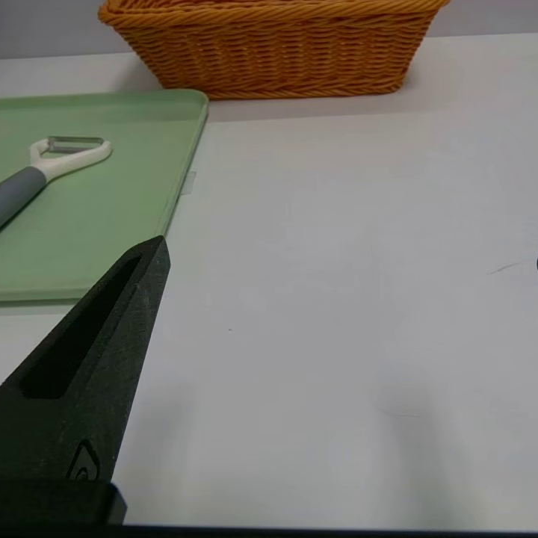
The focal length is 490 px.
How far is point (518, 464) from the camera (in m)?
0.188
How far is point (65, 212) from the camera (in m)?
0.324
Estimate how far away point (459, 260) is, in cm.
27.5
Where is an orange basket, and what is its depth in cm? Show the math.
Location: (237, 49)
Endpoints: (134, 49), (416, 49)
Size in the image = 416 - 134 = 282 px
True size ≈ 23.7 cm
Distance from the camera = focal length · true size / size in the image = 490 · 23.7 / 282 = 41.2 cm
